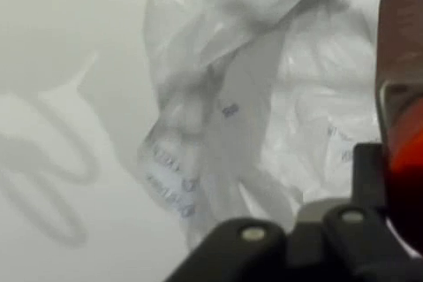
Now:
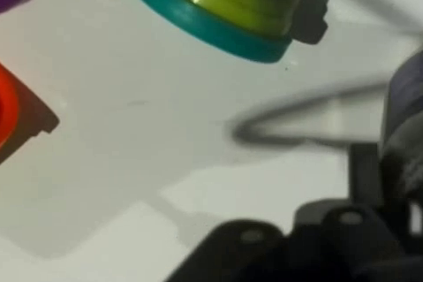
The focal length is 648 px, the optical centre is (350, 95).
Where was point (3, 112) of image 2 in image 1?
out of view
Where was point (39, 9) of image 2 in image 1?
out of view
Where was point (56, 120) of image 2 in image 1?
out of view
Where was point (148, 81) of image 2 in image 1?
out of view
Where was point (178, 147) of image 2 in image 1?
out of view
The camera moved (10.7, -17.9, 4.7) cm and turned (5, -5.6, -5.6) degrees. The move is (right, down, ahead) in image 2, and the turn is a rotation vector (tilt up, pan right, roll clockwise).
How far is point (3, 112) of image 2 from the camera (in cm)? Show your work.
In image 1: out of view, so can't triangulate
Depth by eye ~ 23.4 cm
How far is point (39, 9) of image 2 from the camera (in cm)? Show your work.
In image 1: out of view, so can't triangulate
Depth by eye ~ 23.1 cm
